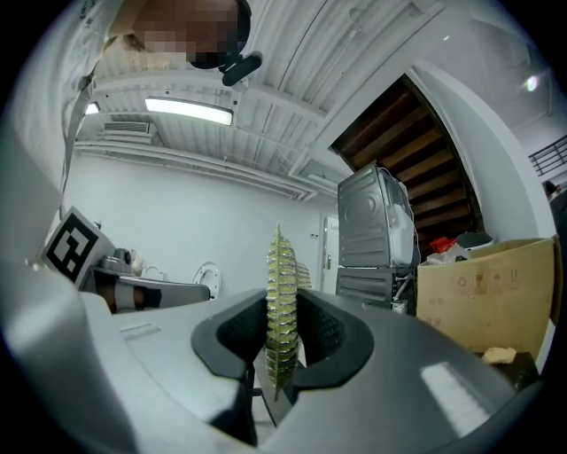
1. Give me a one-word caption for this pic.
Gripping
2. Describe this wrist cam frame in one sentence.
Dark gripper jaws are around a spiky, translucent green object in a white-walled room, with stacked grey metal appliances and an open carton on the right and a person leaning in at the top left.
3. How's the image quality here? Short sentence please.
It's bright and fairly clear, with strong fisheye distortion and dark corners.
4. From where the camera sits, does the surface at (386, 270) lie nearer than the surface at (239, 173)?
Yes
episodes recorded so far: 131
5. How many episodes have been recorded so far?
131 episodes have been recorded so far.
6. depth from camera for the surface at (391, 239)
Approximately 74 cm.
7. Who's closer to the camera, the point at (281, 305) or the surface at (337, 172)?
I'd say the point at (281, 305).
